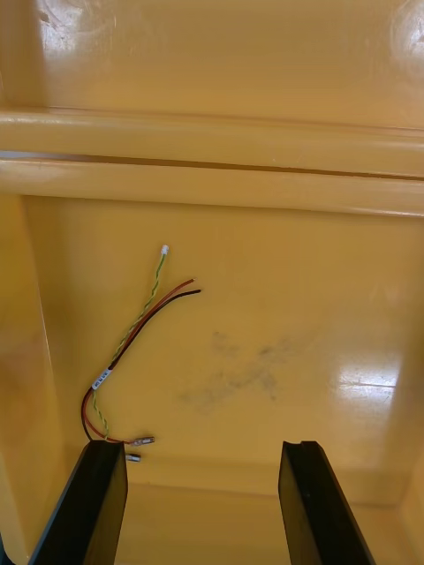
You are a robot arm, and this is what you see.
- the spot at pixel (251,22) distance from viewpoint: 17 centimeters.
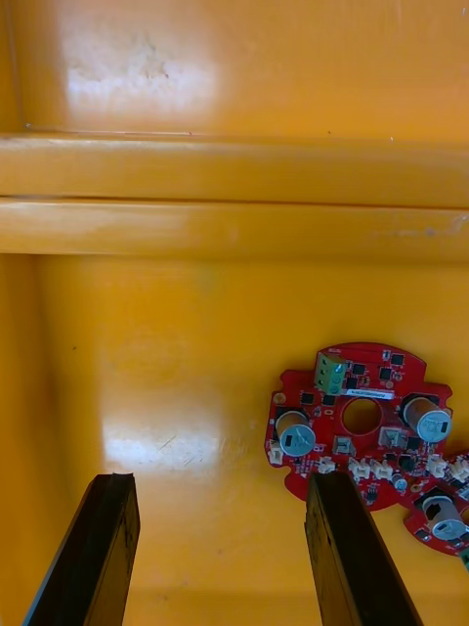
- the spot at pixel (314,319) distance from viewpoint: 18 centimeters.
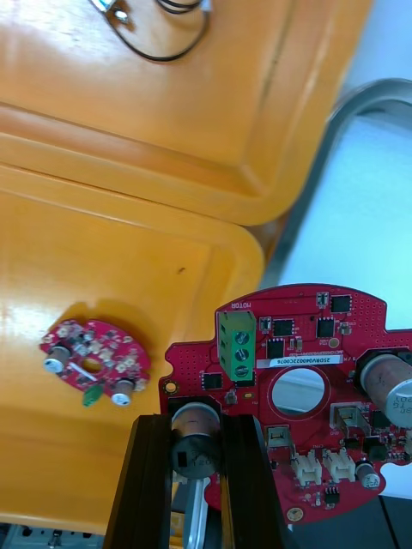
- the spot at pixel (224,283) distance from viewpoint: 20 centimeters.
